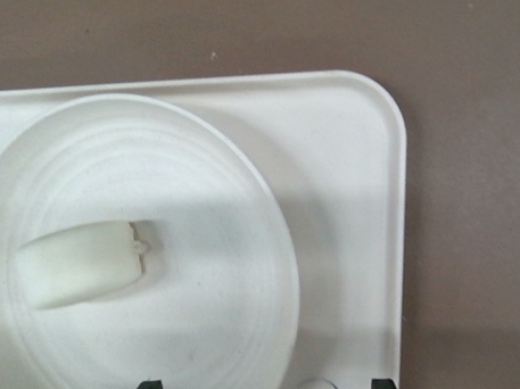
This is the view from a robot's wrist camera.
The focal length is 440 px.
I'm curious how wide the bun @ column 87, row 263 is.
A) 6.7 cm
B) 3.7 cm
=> B) 3.7 cm
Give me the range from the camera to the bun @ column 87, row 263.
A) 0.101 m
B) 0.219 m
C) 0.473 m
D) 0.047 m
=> B) 0.219 m
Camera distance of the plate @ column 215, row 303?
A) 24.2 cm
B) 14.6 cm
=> A) 24.2 cm
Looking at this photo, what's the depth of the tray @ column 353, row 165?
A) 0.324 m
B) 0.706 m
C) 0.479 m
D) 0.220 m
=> D) 0.220 m
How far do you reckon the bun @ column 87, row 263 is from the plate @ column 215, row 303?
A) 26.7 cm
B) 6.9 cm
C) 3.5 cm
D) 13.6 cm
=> B) 6.9 cm
